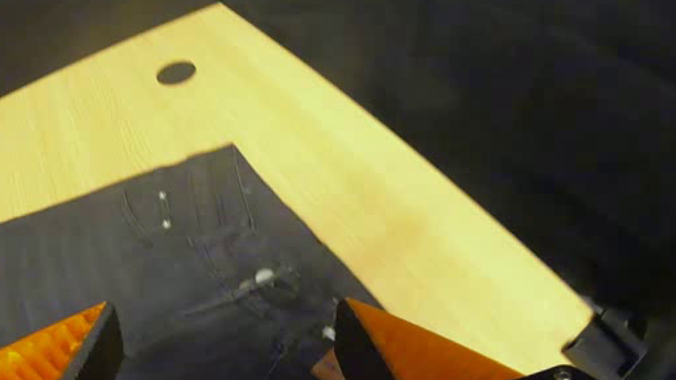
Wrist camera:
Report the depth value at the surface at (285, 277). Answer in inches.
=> About 13.4in from the camera.
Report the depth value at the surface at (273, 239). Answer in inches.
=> About 14.5in from the camera.
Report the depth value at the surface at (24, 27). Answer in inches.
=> About 15.2in from the camera.
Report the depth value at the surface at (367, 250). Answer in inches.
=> About 14.8in from the camera.
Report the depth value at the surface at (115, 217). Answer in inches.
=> About 14.3in from the camera.
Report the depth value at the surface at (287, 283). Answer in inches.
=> About 13.2in from the camera.
